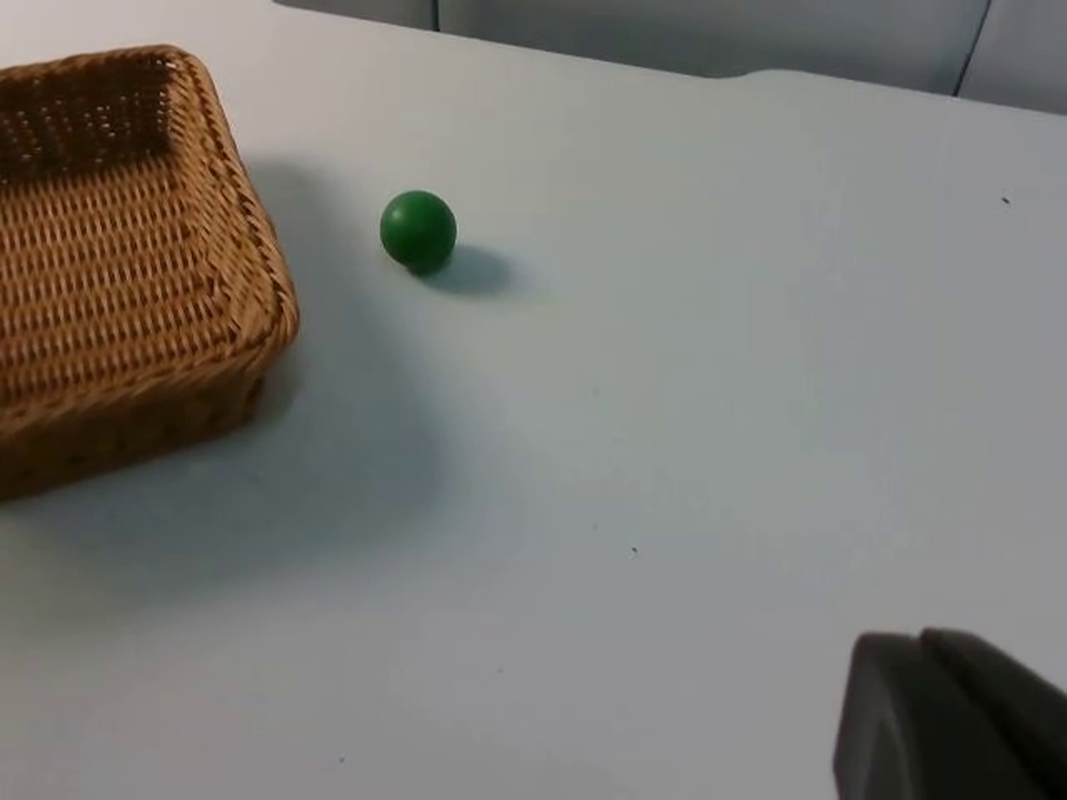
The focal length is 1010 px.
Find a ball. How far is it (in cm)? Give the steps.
Position in the image: (417, 217)
Edge pixels: (390, 202), (447, 259)
Span in the image = sqrt((447 - 390)^2 + (259 - 202)^2) = 81 px
True span: about 4.4 cm
Distance from the camera = focal length * true span / span in the image = 1010 * 4.4 / 81 = 54.9 cm
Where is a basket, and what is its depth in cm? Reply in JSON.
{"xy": [150, 304], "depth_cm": 55.0}
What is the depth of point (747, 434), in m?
0.509
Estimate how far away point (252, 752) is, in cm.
39.6
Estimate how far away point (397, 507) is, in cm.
47.5
